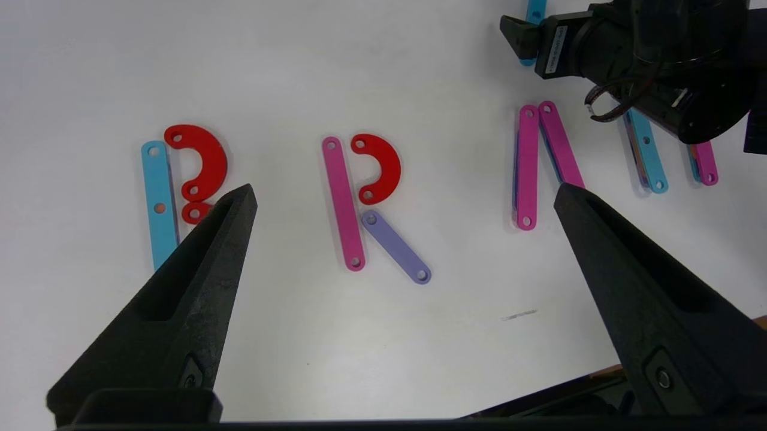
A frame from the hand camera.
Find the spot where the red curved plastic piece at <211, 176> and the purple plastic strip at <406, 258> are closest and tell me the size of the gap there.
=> 13 cm.
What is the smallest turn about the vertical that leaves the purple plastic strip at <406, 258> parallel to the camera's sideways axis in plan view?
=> 47 degrees.
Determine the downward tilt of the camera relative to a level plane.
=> 78 degrees.
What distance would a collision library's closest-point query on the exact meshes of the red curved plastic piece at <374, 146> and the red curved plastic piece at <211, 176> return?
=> 12 cm.
